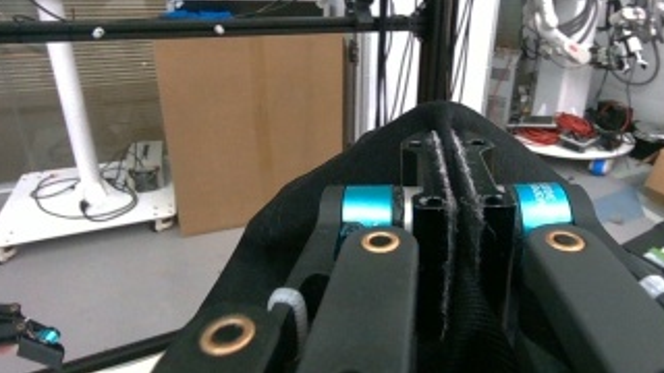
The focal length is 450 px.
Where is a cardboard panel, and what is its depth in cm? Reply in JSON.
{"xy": [250, 119], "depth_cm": 191.5}
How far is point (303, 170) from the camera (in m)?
2.091
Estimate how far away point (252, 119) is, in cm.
191.8
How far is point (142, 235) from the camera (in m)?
1.947
